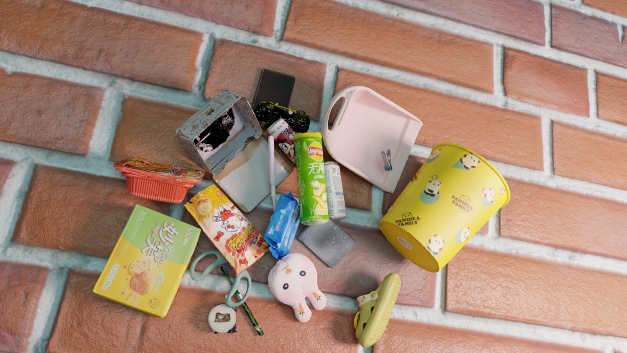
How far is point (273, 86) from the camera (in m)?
1.204
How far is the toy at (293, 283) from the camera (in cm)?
107.4
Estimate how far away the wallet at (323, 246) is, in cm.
111.2
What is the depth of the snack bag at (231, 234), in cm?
105.9
